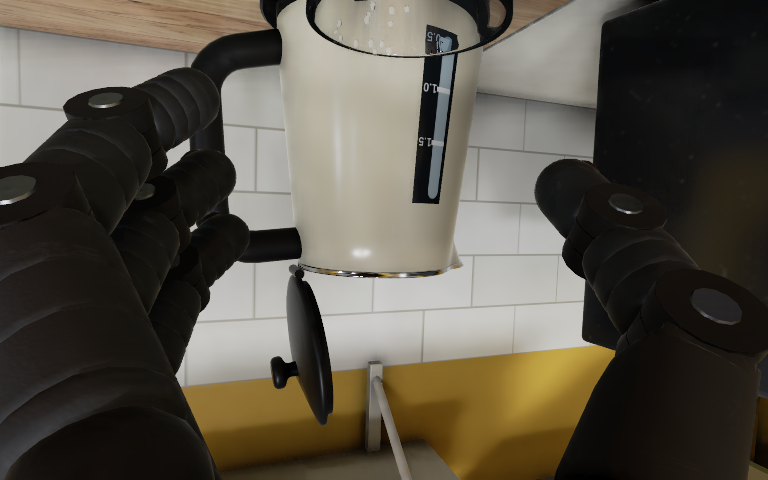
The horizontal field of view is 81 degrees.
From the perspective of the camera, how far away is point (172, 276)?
0.394 feet

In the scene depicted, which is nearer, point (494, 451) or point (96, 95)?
point (96, 95)

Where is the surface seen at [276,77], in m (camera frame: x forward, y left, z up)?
(0.534, 0.127, 0.192)

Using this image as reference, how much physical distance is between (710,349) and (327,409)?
261 mm

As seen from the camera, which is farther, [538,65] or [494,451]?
[494,451]

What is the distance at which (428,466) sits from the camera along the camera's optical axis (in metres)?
0.57

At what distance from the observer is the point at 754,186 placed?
26.8 centimetres

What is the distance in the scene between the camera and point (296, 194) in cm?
32.5

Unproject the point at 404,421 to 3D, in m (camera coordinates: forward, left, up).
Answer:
(0.632, -0.029, -0.254)

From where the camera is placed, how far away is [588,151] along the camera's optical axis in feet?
2.32

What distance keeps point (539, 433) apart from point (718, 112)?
0.58m

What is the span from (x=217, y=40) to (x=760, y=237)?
360 millimetres

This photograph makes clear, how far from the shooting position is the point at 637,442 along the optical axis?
6.5cm

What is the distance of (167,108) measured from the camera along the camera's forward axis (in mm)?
102

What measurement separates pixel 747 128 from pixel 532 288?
0.44m

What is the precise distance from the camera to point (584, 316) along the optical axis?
0.37m

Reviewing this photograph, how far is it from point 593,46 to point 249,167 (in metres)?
0.39

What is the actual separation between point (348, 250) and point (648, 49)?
0.26m

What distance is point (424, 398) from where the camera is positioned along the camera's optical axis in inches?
25.20

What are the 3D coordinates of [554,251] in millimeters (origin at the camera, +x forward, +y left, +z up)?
(699, -263, -18)

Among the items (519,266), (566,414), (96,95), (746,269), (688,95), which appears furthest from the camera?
(566,414)

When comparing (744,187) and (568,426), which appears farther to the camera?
(568,426)

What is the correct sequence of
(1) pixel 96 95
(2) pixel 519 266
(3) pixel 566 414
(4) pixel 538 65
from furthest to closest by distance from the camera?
(3) pixel 566 414, (2) pixel 519 266, (4) pixel 538 65, (1) pixel 96 95
